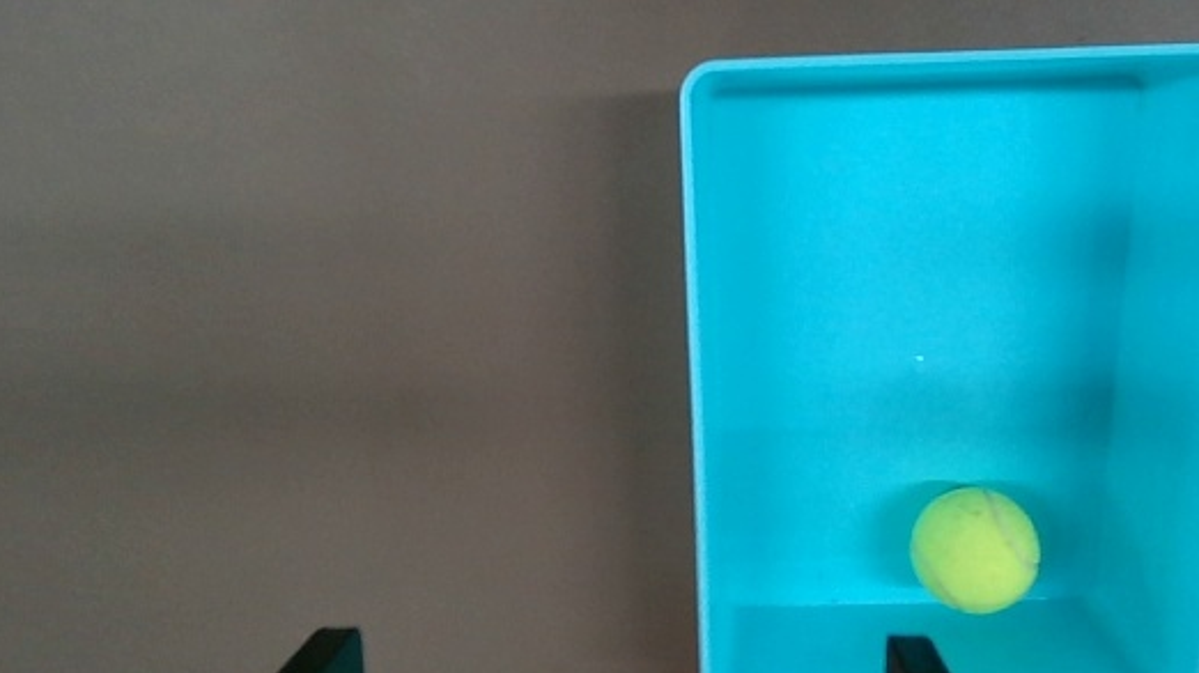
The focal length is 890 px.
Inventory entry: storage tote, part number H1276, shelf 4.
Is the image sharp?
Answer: No, it looks a little soft and grainy.
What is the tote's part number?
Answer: The tote's part number is H1276.
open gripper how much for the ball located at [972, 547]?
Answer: 0.065 m.
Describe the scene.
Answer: A bright blue bin sits on a plain brownish-grey surface, with a yellow-green tennis ball inside it. The bin runs off the right and bottom edges of the photo. Two dark gripper tips show at the bottom edge.
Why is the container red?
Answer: The container isn't red; it's bright blue.
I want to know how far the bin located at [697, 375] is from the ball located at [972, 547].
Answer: 0.184 m.
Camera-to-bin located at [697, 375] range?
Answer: 0.385 m.
